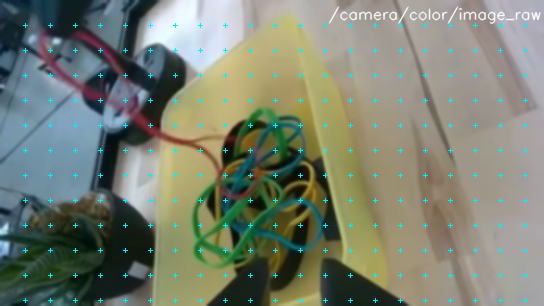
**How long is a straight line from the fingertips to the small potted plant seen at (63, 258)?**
8.8 in away.

